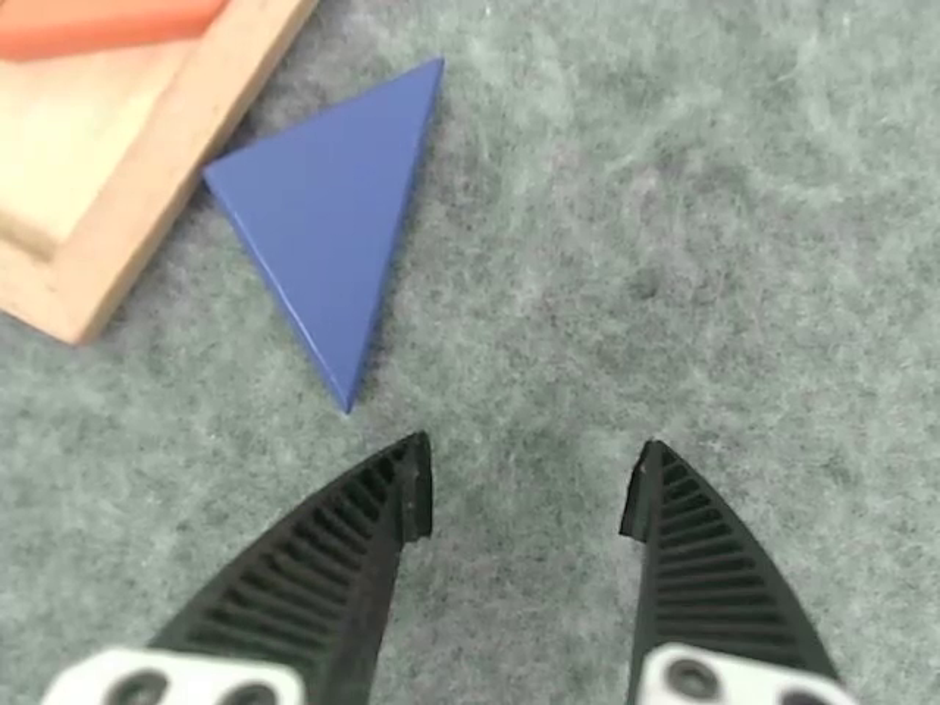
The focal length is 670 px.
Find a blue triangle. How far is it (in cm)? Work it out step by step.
Location: (315, 197)
Edge pixels: (210, 186), (397, 236)
Size in the image = sqrt((397 - 210)**2 + (236 - 186)**2) = 194 px
Real size ~ 3.2 cm
Distance = focal length * real size / size in the image = 670 * 3.2 / 194 = 11.1 cm
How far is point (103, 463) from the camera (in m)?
0.12
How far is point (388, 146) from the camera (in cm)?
11.7
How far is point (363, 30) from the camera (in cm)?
12.6
